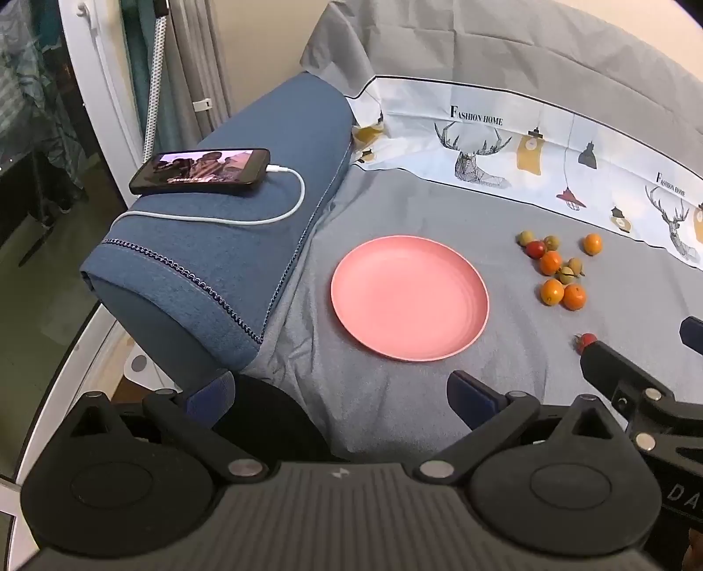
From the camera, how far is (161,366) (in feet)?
1.179

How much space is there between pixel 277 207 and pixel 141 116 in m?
0.707

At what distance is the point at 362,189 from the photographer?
56.0 centimetres

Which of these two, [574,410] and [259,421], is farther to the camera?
[259,421]

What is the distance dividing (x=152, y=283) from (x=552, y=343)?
451 mm

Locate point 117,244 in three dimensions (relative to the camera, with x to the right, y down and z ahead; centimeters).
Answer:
(-21.5, -4.6, 25.5)

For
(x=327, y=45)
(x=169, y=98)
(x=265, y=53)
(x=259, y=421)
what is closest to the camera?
(x=259, y=421)

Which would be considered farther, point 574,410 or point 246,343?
point 246,343

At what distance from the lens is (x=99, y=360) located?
834 mm

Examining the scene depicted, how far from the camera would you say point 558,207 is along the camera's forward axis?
1.789ft

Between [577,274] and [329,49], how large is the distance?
0.669m

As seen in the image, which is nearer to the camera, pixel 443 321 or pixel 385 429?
pixel 385 429

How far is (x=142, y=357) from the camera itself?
0.832 metres

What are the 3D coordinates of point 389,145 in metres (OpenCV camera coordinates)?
(0.101, -0.325, 0.662)

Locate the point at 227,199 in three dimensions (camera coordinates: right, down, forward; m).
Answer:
(-0.118, -0.096, 0.310)

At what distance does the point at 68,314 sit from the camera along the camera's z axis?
2.599ft

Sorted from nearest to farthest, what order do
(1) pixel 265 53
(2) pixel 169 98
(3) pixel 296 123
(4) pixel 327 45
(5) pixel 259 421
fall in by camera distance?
(5) pixel 259 421 < (3) pixel 296 123 < (4) pixel 327 45 < (2) pixel 169 98 < (1) pixel 265 53

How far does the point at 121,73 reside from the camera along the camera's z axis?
24.11 inches

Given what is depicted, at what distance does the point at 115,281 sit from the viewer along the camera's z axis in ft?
0.769

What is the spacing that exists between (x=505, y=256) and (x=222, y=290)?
16.22 inches

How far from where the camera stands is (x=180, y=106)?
0.671 m

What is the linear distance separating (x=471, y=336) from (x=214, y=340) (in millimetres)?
278

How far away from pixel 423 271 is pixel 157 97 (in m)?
0.672
